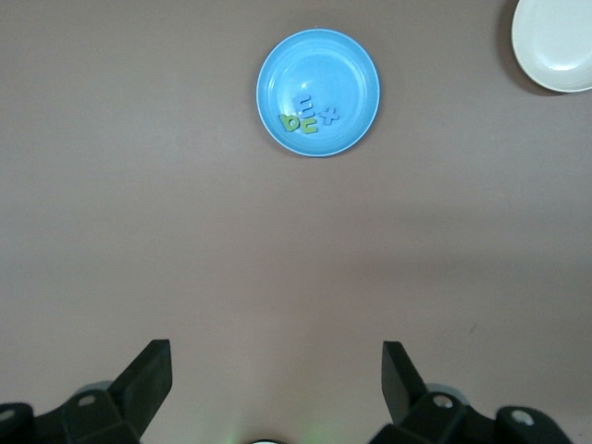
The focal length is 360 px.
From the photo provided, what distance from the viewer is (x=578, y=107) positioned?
59.3cm

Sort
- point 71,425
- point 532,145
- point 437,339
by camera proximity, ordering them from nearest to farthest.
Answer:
point 71,425 < point 532,145 < point 437,339

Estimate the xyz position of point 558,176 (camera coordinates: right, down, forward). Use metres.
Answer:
(0.447, -0.086, 0.612)

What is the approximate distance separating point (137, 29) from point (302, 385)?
70.2cm

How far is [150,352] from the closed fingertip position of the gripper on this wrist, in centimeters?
5.6

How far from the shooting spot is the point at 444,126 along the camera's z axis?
605mm

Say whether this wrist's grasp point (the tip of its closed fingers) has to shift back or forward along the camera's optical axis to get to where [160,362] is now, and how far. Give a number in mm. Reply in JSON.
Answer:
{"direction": "back", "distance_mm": 24}

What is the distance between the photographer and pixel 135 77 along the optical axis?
1.995 ft

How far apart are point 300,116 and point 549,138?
16.74 inches

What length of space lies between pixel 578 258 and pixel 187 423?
2.628 ft

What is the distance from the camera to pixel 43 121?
24.59 inches

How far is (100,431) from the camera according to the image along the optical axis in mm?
86

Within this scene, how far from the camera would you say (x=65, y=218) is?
2.140 ft

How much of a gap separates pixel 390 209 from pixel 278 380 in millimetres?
389

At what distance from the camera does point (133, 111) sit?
617 mm

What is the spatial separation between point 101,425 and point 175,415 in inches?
28.63

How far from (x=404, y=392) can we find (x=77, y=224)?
2.285ft

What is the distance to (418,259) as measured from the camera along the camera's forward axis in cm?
64.4

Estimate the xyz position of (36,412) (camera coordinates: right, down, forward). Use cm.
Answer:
(-52.9, 37.5, 71.8)

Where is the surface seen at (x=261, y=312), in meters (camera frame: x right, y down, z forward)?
(-0.070, 0.161, 0.670)

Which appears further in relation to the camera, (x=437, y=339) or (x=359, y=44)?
(x=437, y=339)

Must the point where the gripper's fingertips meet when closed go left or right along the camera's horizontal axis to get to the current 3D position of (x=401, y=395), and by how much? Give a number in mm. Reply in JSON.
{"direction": "right", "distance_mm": 45}

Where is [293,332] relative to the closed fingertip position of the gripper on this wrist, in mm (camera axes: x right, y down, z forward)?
(0, 138, 510)

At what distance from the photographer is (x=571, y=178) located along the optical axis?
24.08 inches

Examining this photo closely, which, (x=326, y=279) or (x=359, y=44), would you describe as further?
(x=326, y=279)

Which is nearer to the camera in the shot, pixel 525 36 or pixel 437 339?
pixel 525 36

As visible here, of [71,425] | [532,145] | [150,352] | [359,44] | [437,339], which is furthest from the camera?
[437,339]
